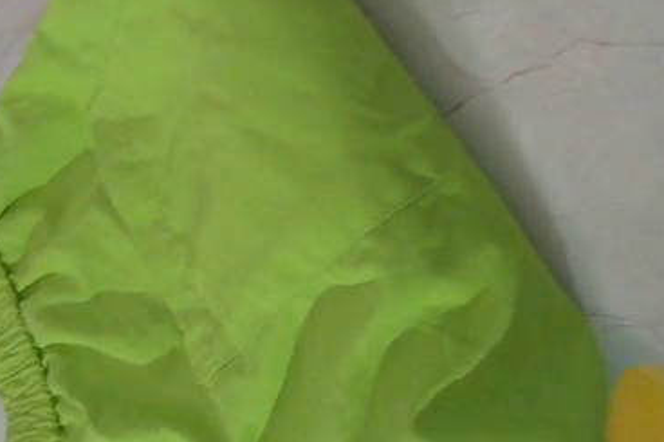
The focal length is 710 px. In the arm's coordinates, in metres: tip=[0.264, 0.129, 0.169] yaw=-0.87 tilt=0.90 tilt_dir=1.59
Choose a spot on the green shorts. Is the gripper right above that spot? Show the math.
Green shorts: pixel (269, 303)
Going straight down, the gripper lands at: (636, 280)
Gap right in the picture ≈ -0.096 m
Gap up in the picture ≈ -0.010 m
Picture right, in the arm's axes = (cos(yaw), sin(yaw)) = (cos(-0.87), sin(-0.87)) = (0.645, -0.764)
Picture up, in the arm's axes = (-sin(yaw), cos(yaw)) = (0.764, 0.645)
Move = gap right × picture right + gap up × picture up = -0.096 × (0.645, -0.764) + (-0.010) × (0.764, 0.645) = (-0.070, 0.067) m
Target = tip + move = (0.264, 0.129) + (-0.070, 0.067) = (0.194, 0.196) m
Distance to move = √((-0.070)² + 0.067²) = 0.097 m
Lined up (within 0.02 m)? 0.097 ≥ 0.02, so no
